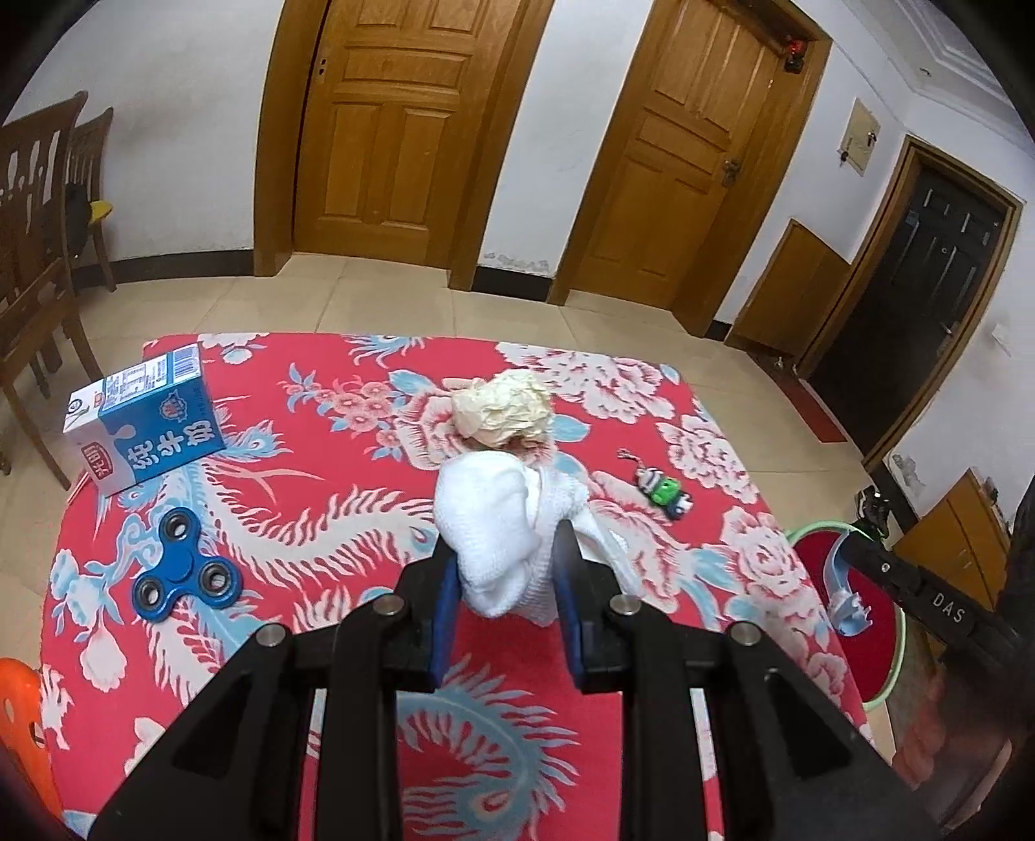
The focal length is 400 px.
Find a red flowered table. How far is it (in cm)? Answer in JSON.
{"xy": [311, 518], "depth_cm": 20.6}
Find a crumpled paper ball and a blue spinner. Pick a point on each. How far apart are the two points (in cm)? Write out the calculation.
Crumpled paper ball: at (502, 410), depth ≈ 25.7 cm
Blue spinner: at (185, 570), depth ≈ 14.6 cm
Difference in the image plane ≈ 18.6 cm
Depth difference = 25.7 − 14.6 = 11.1 cm
Distance = √(difference in the image plane² + depth difference²) = √(18.6² + 11.1²) = 21.7 cm
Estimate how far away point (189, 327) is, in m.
1.07
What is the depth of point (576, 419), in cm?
33.2
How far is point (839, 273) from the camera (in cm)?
174.3
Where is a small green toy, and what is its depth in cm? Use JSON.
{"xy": [664, 491], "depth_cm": 27.4}
